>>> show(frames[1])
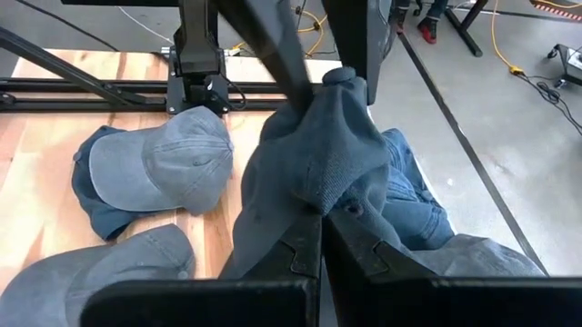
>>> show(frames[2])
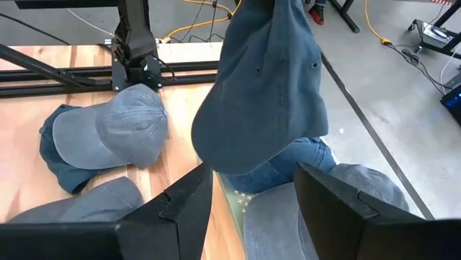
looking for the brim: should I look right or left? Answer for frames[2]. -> Left
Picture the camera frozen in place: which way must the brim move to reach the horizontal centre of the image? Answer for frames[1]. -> Right
